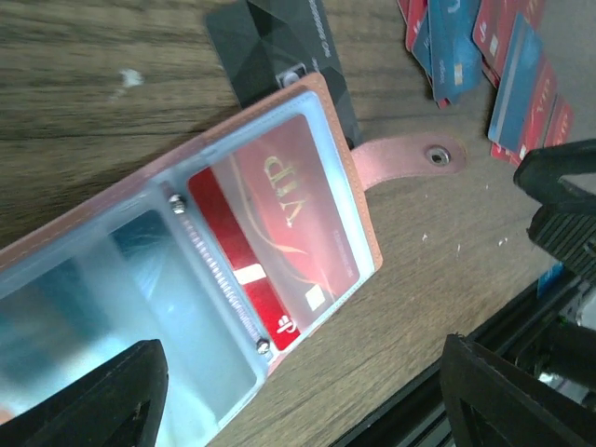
**Question:** is the card holder at (222,251) left or right of the shiny metal snap stud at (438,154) in this picture?
**Answer:** left

**Question:** Going by the image alone, is the card holder at (222,251) on the right or the left of the red card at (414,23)?
**Answer:** left

**Question:** The red card is the goal: which vertical direction on screen gets the card holder at (222,251) there?
**Answer:** up

**Question:** With the shiny metal snap stud as the fixed target, is the red card moved down or up in the image?
**Answer:** down

